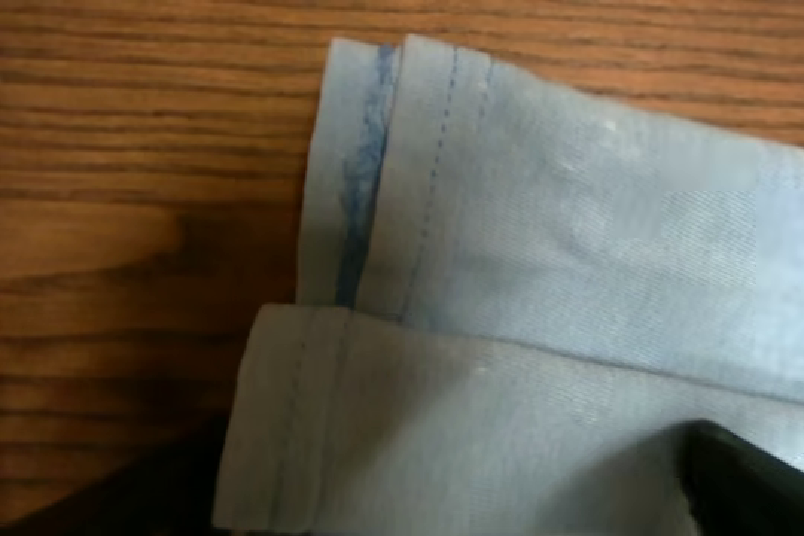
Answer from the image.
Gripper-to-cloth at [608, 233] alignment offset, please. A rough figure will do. 3 centimetres to the right and 4 centimetres up
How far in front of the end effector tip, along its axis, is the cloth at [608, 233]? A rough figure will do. 2 centimetres
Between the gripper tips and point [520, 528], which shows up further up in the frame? the gripper tips
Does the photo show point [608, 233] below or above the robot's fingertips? above
